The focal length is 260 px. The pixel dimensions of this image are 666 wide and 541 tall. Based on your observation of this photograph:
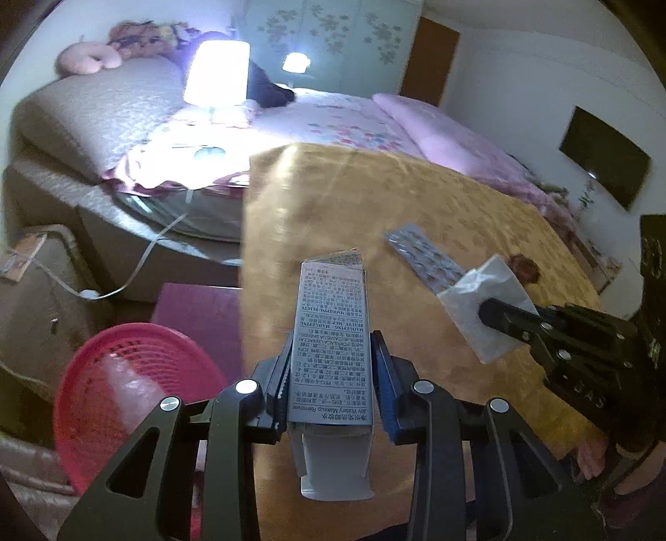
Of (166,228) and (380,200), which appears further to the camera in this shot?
(166,228)

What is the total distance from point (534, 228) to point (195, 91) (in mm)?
839

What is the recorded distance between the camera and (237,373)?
36.3cm

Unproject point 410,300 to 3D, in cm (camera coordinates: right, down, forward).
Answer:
(6.3, 1.9, 20.1)

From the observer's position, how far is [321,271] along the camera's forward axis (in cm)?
12.4

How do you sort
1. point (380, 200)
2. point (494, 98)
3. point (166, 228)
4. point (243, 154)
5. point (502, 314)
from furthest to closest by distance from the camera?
point (494, 98)
point (243, 154)
point (166, 228)
point (380, 200)
point (502, 314)

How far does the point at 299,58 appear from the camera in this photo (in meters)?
1.594

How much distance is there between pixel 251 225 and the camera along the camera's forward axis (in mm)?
280

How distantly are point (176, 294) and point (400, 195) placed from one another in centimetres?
43.0

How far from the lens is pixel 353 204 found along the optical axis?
278 millimetres

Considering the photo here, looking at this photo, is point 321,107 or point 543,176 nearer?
point 321,107

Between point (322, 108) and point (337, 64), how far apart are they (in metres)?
2.200

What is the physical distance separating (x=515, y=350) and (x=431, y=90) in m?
4.259

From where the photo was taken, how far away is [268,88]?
3.595 feet

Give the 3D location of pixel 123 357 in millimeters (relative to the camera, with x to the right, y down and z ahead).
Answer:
(-222, 85, 195)

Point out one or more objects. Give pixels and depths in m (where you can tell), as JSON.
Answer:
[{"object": "maroon stool", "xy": [200, 308], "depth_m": 0.422}, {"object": "white cable", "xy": [137, 270]}, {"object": "lit lamp", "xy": [217, 79], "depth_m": 0.452}, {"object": "pink basket", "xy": [128, 391], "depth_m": 0.186}, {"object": "grey printed carton", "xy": [330, 333], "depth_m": 0.103}, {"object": "gold-covered table", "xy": [416, 199], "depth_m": 0.321}]

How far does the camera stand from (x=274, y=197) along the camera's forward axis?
0.922 feet

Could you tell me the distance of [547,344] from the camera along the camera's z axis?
0.097m
